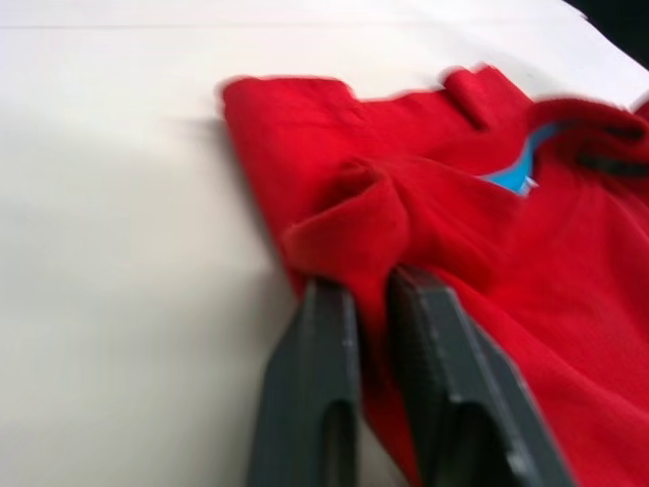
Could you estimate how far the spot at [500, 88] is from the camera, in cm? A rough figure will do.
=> Depth: 20 cm.
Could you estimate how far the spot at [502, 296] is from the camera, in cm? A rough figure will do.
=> I'd say 11 cm.
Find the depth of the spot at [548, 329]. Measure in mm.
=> 114 mm, roughly.
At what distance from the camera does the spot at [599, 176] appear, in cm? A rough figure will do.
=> Close to 18 cm.
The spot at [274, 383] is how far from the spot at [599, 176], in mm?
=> Somewhere around 187 mm.
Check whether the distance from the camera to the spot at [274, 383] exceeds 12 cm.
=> No.
